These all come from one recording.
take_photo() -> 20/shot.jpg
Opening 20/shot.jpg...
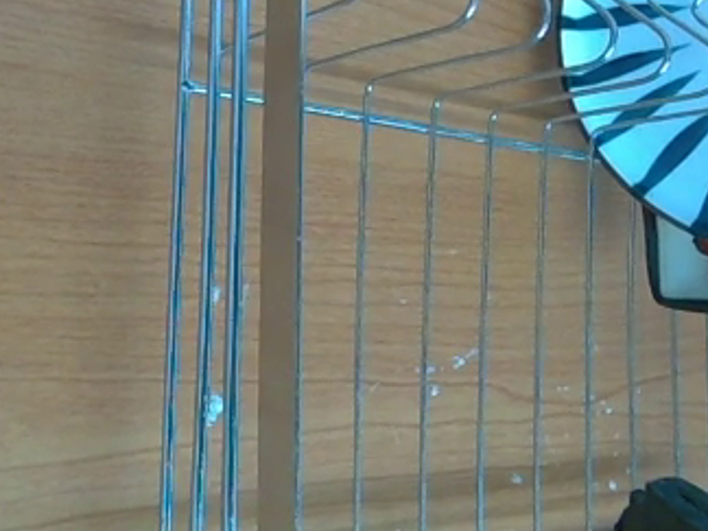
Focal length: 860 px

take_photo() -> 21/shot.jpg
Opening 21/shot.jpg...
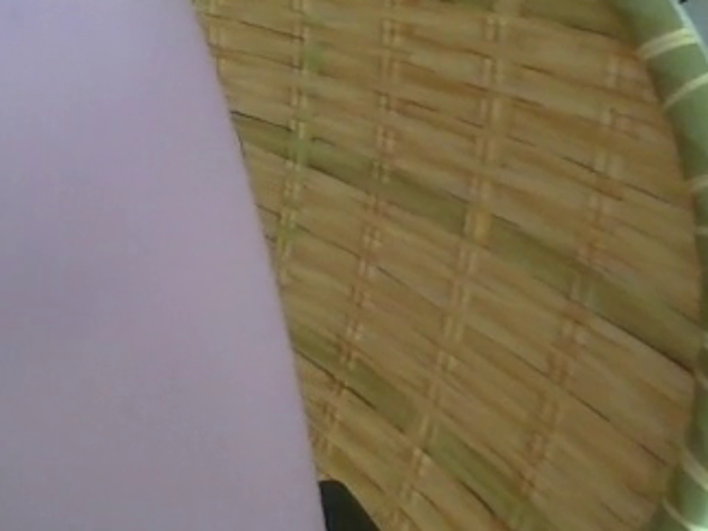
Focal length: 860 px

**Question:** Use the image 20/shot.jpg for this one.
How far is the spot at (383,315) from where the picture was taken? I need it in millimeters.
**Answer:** About 333 mm.

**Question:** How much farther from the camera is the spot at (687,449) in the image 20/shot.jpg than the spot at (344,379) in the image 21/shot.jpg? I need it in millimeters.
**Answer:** 249 mm.

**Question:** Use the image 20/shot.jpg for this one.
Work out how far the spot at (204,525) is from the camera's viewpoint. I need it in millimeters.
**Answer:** About 282 mm.

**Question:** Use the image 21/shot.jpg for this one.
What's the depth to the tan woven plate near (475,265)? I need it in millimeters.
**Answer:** About 173 mm.

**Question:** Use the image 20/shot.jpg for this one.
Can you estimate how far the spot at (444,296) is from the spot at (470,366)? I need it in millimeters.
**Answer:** About 31 mm.

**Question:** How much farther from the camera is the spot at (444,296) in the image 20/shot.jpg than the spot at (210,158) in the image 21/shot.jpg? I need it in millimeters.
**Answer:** 274 mm.

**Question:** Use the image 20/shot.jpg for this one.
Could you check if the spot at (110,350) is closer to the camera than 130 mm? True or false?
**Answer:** False.

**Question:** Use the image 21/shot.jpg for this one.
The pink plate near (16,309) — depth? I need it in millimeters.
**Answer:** About 64 mm.

